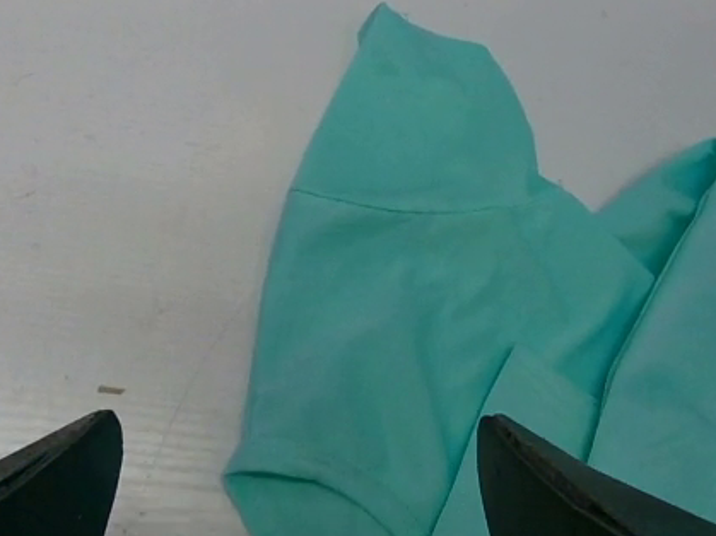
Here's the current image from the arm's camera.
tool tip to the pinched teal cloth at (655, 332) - 27.6 centimetres
